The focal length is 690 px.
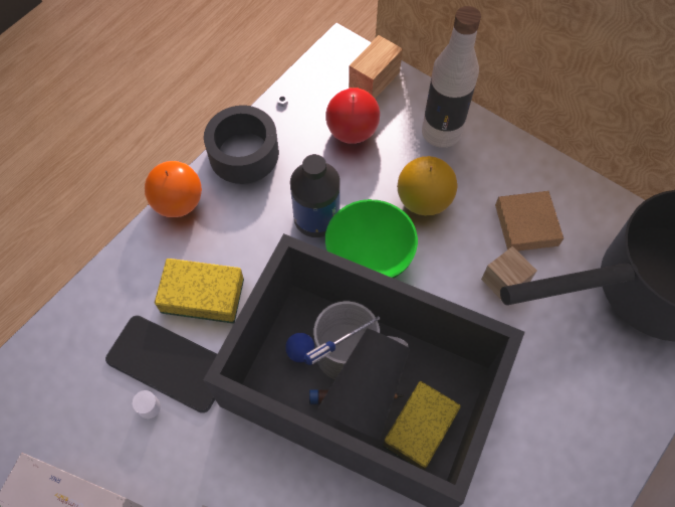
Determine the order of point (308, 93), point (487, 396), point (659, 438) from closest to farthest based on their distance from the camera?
point (487, 396)
point (659, 438)
point (308, 93)

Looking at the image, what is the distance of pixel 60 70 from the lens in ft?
6.841

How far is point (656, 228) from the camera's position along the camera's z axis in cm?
97.2

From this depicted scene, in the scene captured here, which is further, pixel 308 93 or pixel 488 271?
pixel 308 93

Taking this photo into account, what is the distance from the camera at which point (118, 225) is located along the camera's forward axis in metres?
1.845

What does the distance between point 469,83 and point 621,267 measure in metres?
0.298

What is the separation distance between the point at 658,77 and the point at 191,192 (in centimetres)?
67.4

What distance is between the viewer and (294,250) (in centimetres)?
83.1

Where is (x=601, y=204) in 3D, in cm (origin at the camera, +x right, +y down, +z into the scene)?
(36.9, -6.8, 99.3)

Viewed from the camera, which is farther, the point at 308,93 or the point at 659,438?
the point at 308,93

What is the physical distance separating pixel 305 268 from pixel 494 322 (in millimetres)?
236

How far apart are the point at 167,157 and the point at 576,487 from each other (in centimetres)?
146.0

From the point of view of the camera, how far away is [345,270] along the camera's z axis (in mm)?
816

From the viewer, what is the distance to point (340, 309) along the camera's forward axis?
0.854 meters

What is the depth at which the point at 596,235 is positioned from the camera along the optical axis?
97.1 cm

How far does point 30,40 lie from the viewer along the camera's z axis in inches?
84.24

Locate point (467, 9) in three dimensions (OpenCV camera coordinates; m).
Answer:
(0.157, -0.294, 0.846)
